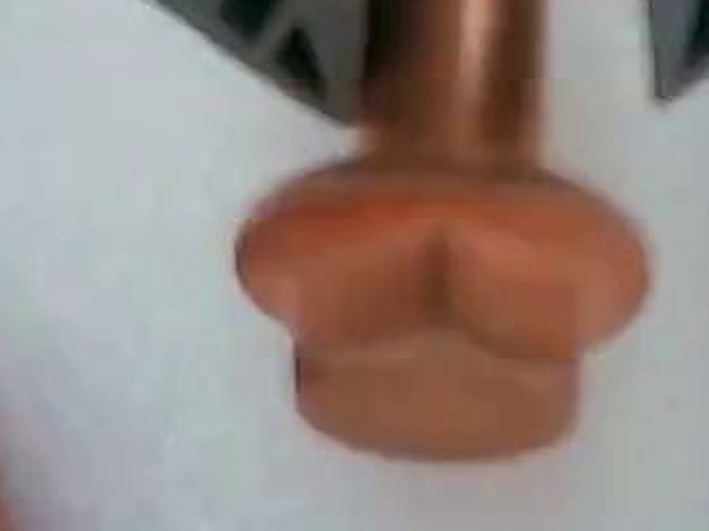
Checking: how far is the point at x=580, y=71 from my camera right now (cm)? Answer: 12.3 cm
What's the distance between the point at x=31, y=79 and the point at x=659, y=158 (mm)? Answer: 78 mm
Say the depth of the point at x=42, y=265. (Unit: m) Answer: 0.128 m
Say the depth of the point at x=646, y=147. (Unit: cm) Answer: 12.7 cm
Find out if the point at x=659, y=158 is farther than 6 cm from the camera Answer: Yes
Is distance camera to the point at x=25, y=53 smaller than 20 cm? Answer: Yes
